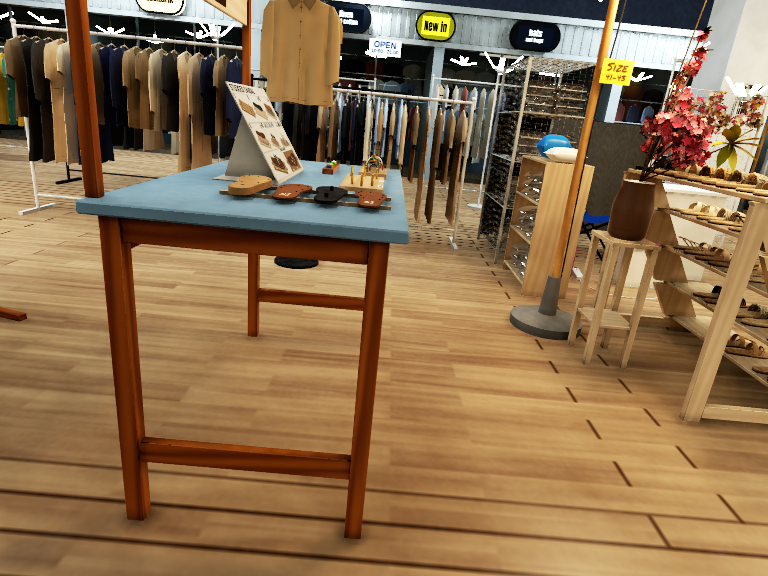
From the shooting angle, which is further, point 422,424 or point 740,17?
point 740,17

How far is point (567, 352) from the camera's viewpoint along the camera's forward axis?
8.385 feet

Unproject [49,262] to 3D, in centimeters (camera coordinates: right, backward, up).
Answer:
(-209.1, -311.2, 15.9)

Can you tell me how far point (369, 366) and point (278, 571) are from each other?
552 mm

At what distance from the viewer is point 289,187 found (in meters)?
1.319

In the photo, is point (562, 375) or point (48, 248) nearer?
point (562, 375)

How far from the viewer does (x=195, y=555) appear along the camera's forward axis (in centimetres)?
122.1

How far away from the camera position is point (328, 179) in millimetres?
1659

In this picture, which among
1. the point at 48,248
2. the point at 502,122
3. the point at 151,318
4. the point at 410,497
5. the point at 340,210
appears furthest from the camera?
the point at 502,122

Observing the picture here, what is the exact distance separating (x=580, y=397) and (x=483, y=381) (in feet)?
1.352

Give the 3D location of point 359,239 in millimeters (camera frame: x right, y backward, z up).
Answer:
(-50, -1020, 99)

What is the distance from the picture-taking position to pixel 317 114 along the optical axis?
4.367 meters

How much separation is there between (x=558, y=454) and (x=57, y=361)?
1.970m

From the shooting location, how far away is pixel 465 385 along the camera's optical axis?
7.008 feet

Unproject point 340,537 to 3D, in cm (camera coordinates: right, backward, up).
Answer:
(-11.5, -131.3, -65.8)

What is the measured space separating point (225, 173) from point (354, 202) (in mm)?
509

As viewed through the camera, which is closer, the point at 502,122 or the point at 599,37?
the point at 502,122

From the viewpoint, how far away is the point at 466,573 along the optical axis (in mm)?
1244

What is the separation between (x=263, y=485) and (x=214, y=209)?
85.8 centimetres

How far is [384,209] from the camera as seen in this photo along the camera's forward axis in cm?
121.8

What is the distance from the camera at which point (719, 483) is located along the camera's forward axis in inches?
65.76

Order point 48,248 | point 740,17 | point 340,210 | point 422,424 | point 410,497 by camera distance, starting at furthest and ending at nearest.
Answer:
point 740,17, point 48,248, point 422,424, point 410,497, point 340,210

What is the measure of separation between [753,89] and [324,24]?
15.513 feet
